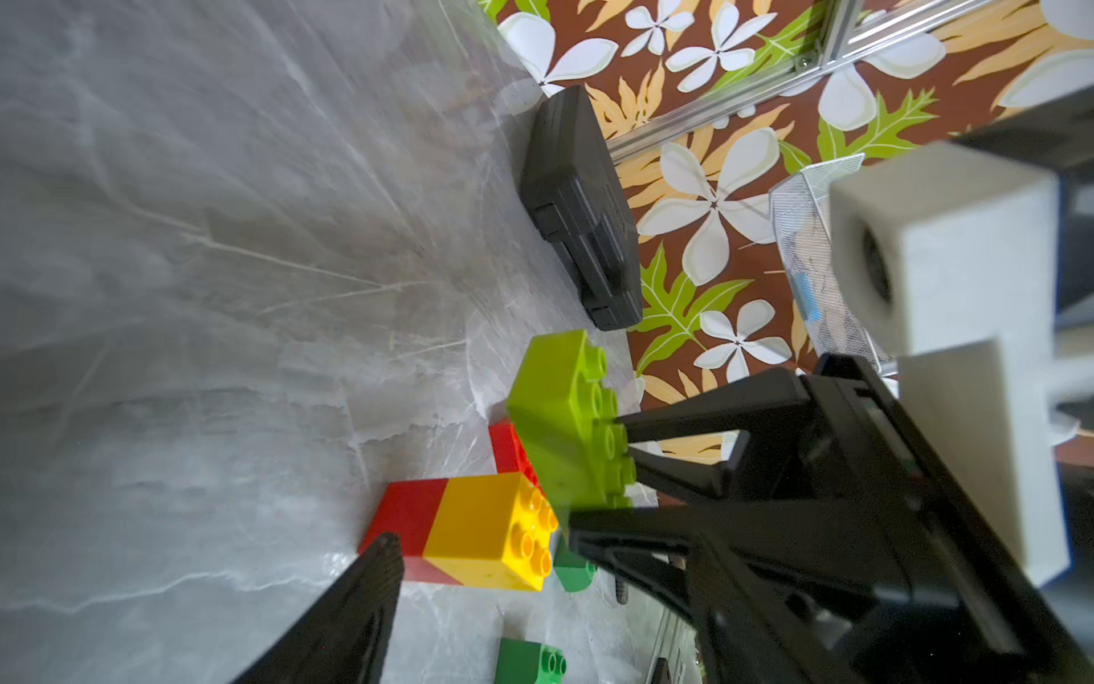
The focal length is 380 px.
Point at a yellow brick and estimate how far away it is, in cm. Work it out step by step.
Location: (496, 521)
Edges: (434, 520), (549, 537)
Span in pixels = √((549 − 434)² + (537 − 520)²) = 116 px
Actual span ≈ 4.7 cm
Depth = focal length × actual span / span in pixels = 380 × 4.7 / 116 = 15.4 cm
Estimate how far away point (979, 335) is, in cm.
6.8
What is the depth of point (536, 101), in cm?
49.3
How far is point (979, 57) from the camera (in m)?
0.535
